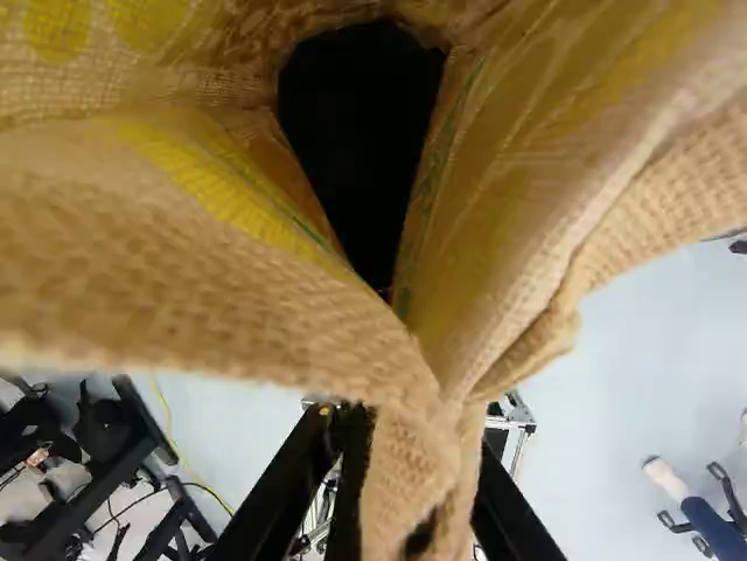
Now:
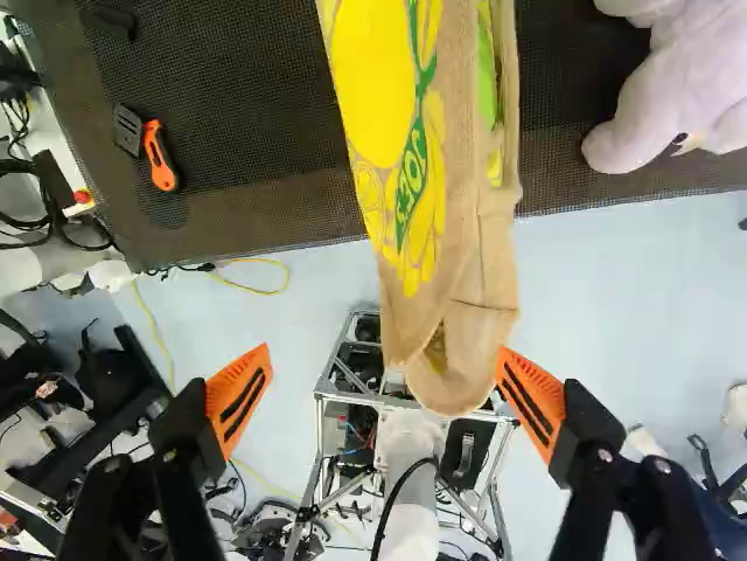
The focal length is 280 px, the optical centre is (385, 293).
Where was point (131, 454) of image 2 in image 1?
[129, 509]
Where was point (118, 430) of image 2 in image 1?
[116, 483]
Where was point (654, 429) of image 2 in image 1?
[670, 455]
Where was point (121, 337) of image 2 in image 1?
[119, 387]
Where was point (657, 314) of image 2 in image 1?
[658, 340]
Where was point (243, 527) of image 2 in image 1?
out of view
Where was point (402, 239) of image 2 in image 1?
hidden
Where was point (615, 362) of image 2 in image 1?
[622, 391]
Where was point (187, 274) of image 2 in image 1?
hidden
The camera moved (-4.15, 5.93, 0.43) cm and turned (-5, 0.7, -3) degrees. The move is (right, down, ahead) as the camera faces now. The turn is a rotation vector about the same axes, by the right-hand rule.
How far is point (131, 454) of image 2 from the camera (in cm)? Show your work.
Match in image 1: (129, 509)
Lens distortion: too large to triangulate
Depth ≈ 165.0 cm
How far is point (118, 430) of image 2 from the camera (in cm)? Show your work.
Match in image 1: (116, 483)
Lens distortion: too large to triangulate
Depth ≈ 125.4 cm
